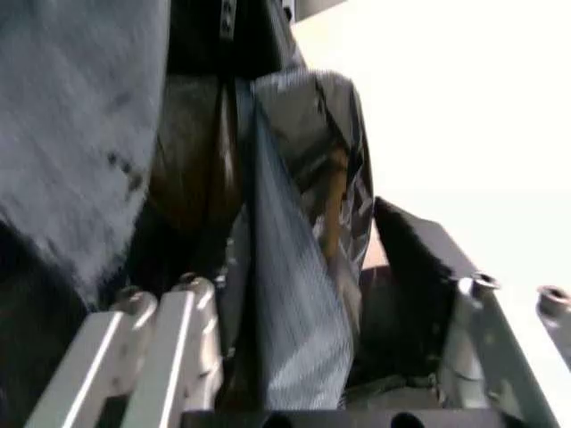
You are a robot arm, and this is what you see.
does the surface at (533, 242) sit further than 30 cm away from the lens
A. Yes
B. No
A
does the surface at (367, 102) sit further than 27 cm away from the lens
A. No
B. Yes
B
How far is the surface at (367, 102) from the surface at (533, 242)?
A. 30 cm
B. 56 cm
A
